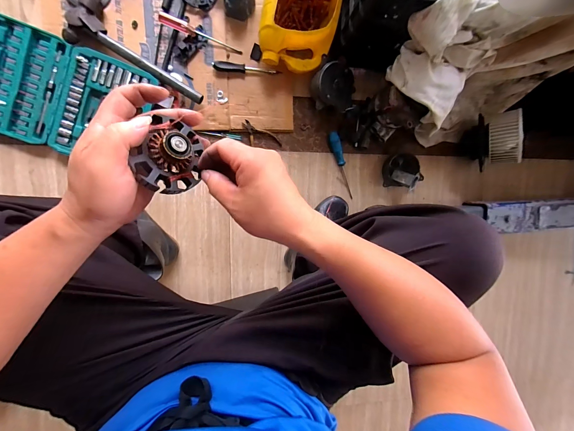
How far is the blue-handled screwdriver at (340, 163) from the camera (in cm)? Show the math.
Edge pixels: (331, 131), (351, 199)
Actual size parallel to the image plane ≈ 20.2 cm
Size in pixels = √((351 − 331)² + (199 − 131)²) = 71 px
Focal length ≈ 260 px
Depth = focal length × actual size / size in pixels = 260 × 20.2 / 71 = 74.0 cm
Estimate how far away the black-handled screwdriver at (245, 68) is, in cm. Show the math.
Edge pixels: (211, 66), (279, 71)
Actual size parallel to the image plane ≈ 17.3 cm
Size in pixels = √((279 − 211)² + (71 − 66)²) = 68 px
Depth = focal length × actual size / size in pixels = 260 × 17.3 / 68 = 66.1 cm
